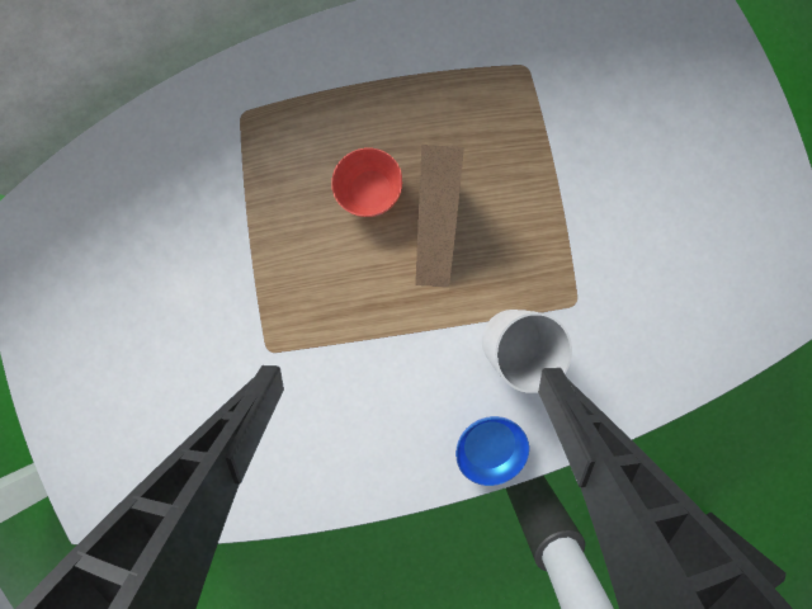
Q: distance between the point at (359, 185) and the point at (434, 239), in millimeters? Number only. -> 140
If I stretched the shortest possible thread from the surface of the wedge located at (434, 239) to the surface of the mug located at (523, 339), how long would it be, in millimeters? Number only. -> 73
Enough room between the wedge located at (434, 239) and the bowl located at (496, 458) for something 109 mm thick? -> Yep
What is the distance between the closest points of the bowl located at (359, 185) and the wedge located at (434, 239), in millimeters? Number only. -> 24
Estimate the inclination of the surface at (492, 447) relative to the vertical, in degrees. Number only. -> 90
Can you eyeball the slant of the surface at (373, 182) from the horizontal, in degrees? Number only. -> 0
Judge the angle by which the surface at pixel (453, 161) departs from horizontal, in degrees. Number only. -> 41
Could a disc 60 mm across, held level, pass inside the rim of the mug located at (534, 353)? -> Yep
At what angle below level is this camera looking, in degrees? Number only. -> 87
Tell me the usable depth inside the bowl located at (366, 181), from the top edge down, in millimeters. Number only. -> 45
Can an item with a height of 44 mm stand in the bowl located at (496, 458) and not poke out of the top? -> Nope
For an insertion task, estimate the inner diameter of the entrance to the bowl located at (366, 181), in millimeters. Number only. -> 90
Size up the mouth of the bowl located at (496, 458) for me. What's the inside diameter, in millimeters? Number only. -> 102
